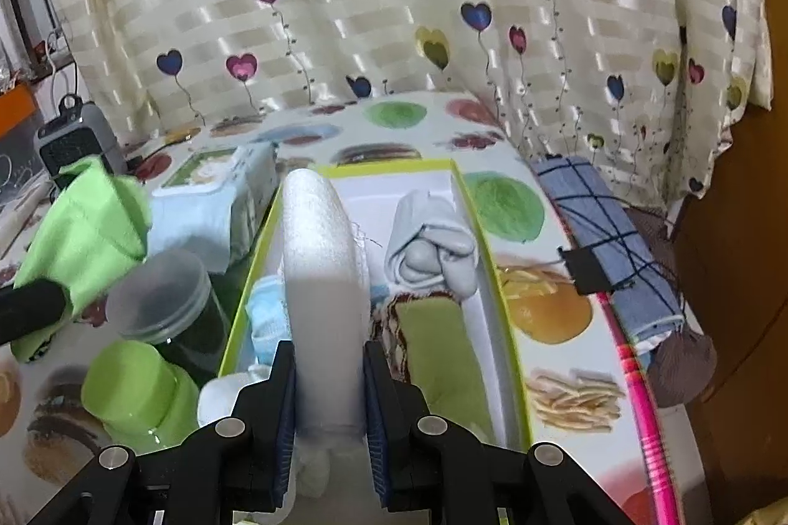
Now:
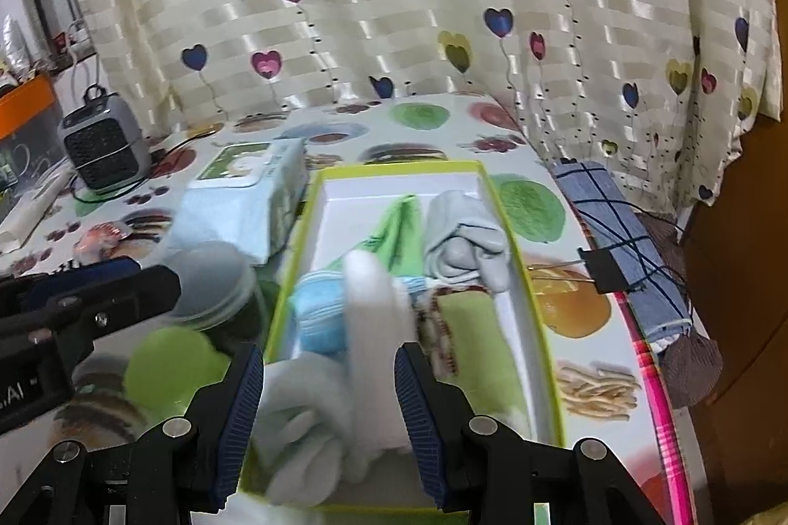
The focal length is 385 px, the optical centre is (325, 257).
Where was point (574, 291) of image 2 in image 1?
[553, 294]
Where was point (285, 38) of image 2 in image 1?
[260, 40]
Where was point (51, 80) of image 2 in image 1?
[31, 89]
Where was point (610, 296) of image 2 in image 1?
[592, 297]
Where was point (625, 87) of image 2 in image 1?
[610, 79]
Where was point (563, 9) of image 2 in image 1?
[544, 1]
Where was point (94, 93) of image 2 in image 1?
[69, 102]
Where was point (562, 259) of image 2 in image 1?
[541, 259]
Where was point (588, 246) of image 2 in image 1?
[569, 245]
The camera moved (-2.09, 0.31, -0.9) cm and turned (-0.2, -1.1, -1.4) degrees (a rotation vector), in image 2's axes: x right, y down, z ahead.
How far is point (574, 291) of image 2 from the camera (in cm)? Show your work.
Match in image 1: (553, 294)
Lens distortion: too large to triangulate
Depth by eye ~ 23.6 cm
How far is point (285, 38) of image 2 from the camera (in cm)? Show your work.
Match in image 1: (260, 40)
Lens distortion: too large to triangulate
Depth by eye ~ 56.0 cm
